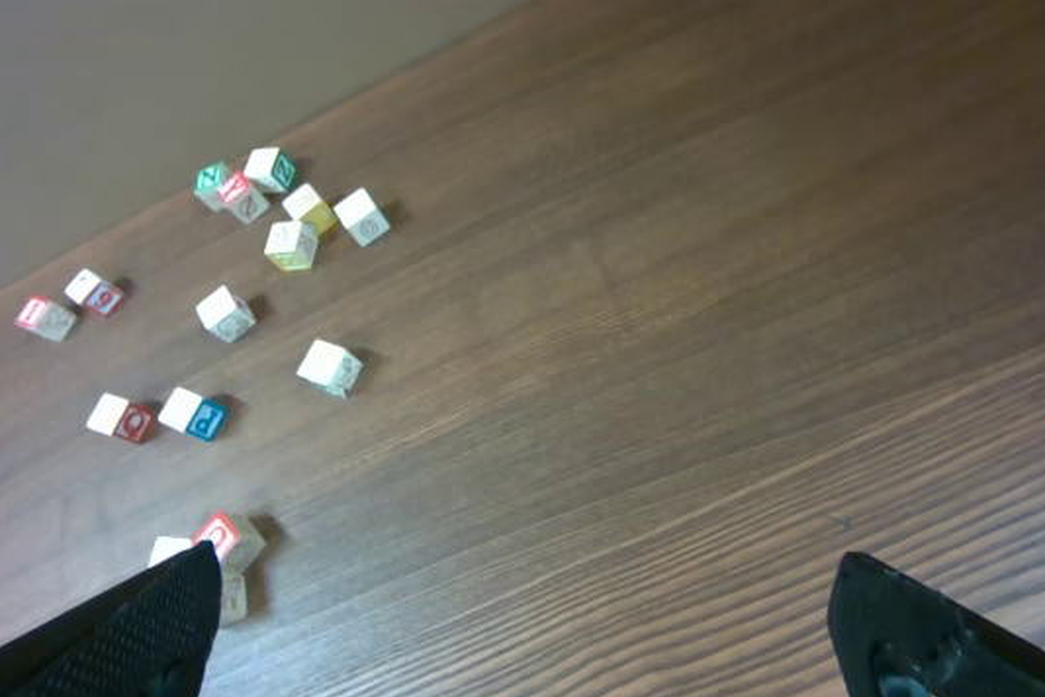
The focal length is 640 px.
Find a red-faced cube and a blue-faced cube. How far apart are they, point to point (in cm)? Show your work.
Red-faced cube: pixel (120, 419), depth ≈ 50.0 cm
Blue-faced cube: pixel (192, 416), depth ≈ 48.1 cm
Difference in the image plane ≈ 6.8 cm
Depth difference = 50.0 − 48.1 = 1.9 cm
Distance = √(difference in the image plane² + depth difference²) = √(6.8² + 1.9²) = 7.1 cm
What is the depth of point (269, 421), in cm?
49.5
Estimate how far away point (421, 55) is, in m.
0.640
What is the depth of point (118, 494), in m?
0.505
